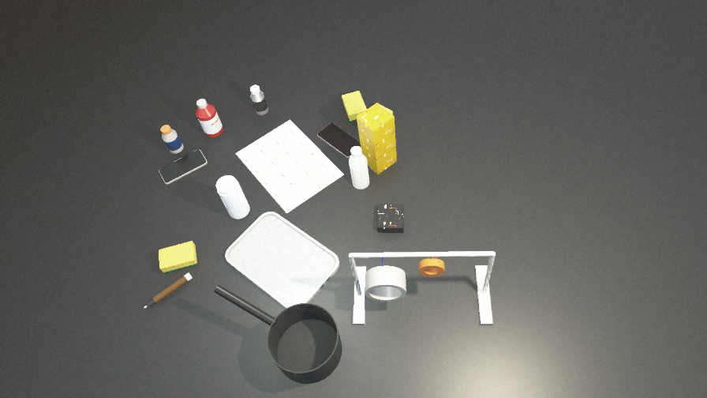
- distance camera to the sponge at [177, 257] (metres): 1.53
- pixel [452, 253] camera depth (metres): 1.24
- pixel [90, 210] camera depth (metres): 1.69
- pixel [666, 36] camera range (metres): 1.86
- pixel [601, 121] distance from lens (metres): 1.69
